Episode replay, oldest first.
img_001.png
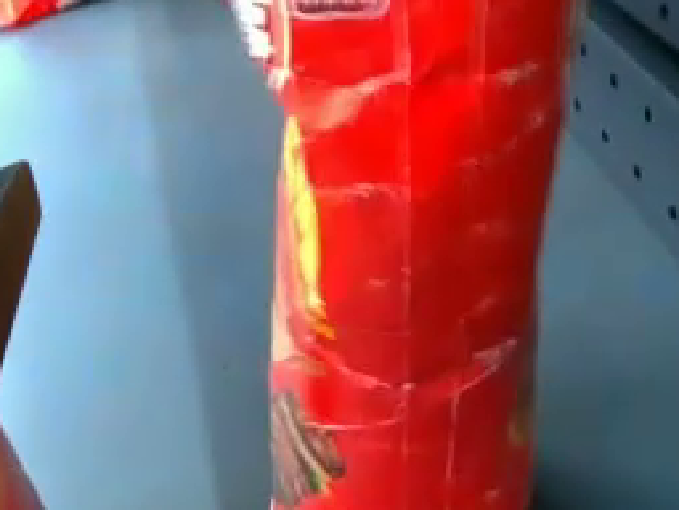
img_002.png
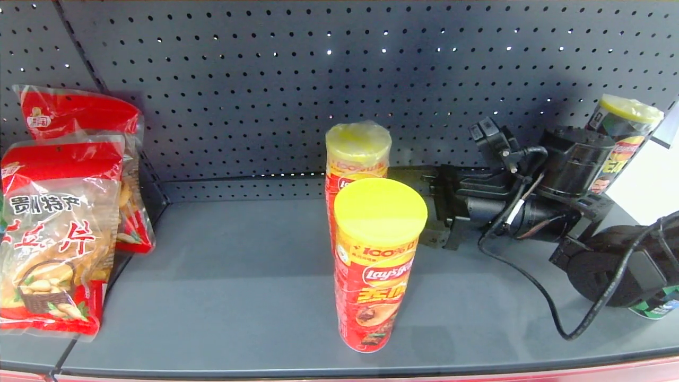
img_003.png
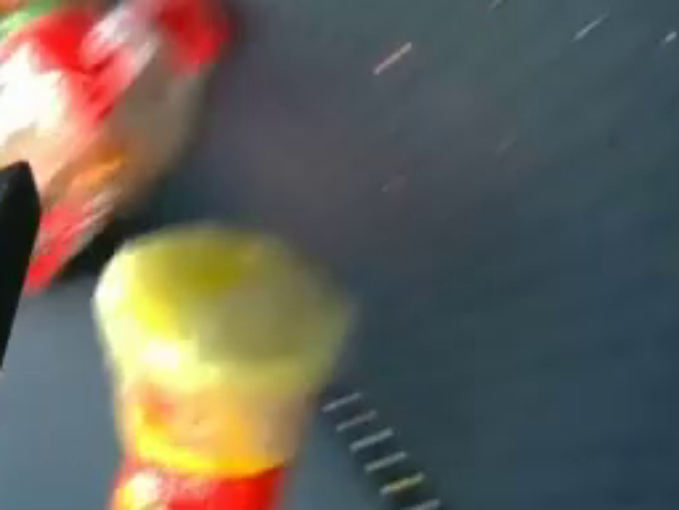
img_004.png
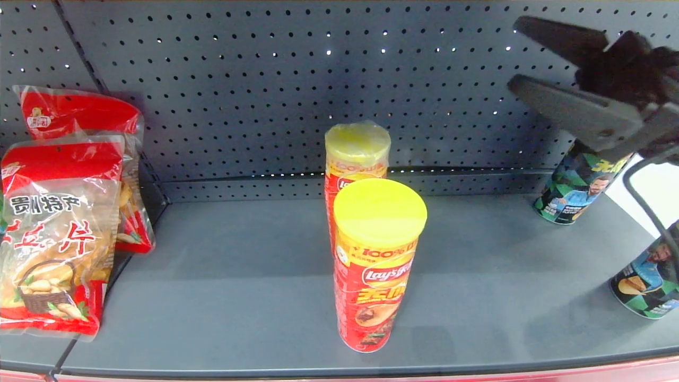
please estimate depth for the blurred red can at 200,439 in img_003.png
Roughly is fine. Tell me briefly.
23 cm.
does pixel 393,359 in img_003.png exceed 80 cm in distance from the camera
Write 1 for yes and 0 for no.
0
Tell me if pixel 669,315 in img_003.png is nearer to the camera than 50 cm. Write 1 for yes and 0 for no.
1
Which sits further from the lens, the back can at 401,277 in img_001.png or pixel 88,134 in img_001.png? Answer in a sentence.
Pixel 88,134 in img_001.png, it's more distant.
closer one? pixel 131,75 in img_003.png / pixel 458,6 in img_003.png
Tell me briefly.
pixel 458,6 in img_003.png
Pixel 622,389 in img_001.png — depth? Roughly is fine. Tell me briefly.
Estimated at 26 cm.
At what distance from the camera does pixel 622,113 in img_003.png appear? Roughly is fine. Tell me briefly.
About 32 cm from the camera.
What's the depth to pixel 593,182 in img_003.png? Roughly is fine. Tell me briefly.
Around 34 cm.
